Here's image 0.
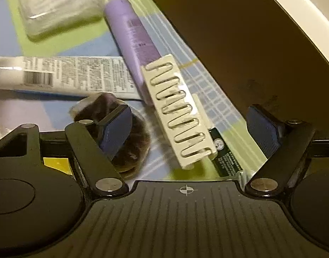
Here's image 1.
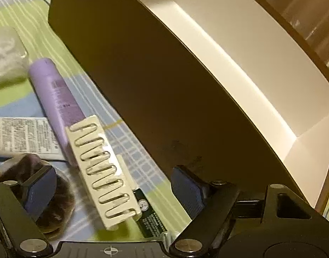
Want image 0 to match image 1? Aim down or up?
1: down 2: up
2: up

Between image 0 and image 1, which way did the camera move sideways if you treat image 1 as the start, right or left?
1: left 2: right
1: left

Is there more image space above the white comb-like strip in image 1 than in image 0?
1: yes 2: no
1: yes

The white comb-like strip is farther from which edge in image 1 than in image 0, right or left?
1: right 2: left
1: right

